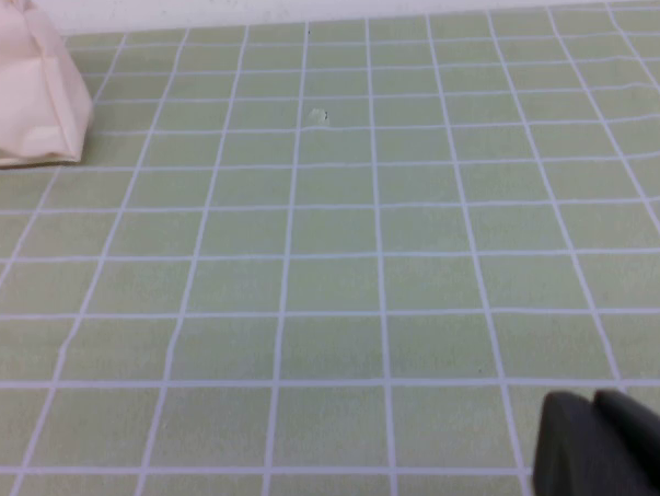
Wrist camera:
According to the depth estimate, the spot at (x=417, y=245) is 34.7 centimeters from the camera.
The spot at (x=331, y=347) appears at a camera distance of 29.9 centimeters.
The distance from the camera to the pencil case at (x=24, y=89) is 36.4 centimeters.
